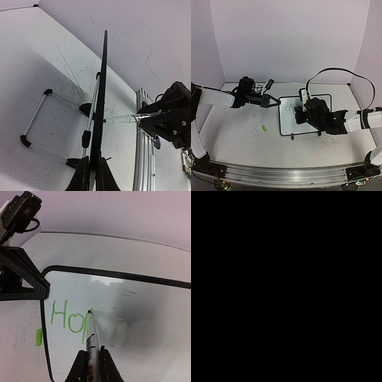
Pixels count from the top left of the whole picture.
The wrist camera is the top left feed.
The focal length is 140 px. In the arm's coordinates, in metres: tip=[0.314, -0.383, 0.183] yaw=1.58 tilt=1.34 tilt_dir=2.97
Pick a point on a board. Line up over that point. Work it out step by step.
Board: pixel (101, 99)
Where the gripper would land: (32, 180)
Offset right in the image ≈ -0.012 m, after correcting for the viewing angle (in raw pixels, the point is right of the landing spot)
Offset up in the image ≈ 0.040 m
Image right, in the arm's axes = (cos(yaw), sin(yaw)) = (cos(1.58), sin(1.58)) = (-0.009, 1.000)
Image up, in the arm's axes = (-sin(yaw), cos(yaw)) = (-1.000, -0.009)
Move = offset right × image right + offset up × image up = -0.012 × (-0.009, 1.000) + 0.040 × (-1.000, -0.009) = (-0.040, -0.012) m
New position = tip + move = (0.314, -0.383) + (-0.040, -0.012) = (0.274, -0.395) m
Length of the move = √((-0.040)² + (-0.012)²) = 0.042 m
Lined up before the move (within 0.02 m)? 0.042 ≥ 0.02, so no
